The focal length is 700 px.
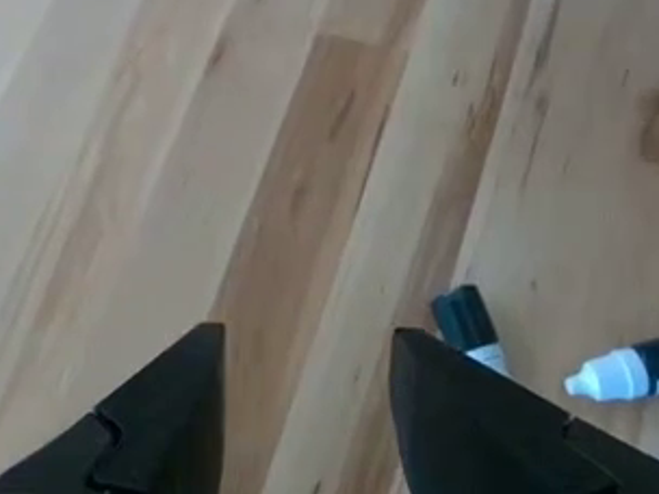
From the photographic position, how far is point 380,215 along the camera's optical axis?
297 millimetres

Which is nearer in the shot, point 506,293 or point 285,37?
point 506,293

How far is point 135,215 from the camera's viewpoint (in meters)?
0.30

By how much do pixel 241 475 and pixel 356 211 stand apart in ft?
0.38

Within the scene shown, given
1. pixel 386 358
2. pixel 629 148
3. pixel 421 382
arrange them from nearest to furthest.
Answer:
pixel 421 382, pixel 386 358, pixel 629 148

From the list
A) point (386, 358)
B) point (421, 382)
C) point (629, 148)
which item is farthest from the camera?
point (629, 148)

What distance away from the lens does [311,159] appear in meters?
0.31

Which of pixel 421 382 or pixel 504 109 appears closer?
pixel 421 382

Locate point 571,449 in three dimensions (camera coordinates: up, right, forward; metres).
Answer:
(-0.020, 0.023, 0.071)

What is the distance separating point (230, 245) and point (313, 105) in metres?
0.07

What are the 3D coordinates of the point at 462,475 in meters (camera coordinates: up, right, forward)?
(-0.026, 0.015, 0.082)

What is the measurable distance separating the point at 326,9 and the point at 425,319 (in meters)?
0.15

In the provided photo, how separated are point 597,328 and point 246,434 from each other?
14.1cm

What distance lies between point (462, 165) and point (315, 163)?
6.2cm

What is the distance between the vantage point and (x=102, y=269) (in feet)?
0.96

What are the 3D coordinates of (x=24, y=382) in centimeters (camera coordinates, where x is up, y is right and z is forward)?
(-5.6, -12.5, 27.8)

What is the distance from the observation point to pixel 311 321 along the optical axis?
0.931ft

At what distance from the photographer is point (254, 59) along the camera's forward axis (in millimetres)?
324

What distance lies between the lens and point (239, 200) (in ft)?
0.99

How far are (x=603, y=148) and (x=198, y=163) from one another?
0.17 meters

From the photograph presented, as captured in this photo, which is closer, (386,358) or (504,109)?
(386,358)

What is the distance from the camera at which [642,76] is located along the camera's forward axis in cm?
31.5

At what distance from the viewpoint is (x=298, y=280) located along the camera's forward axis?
0.950ft
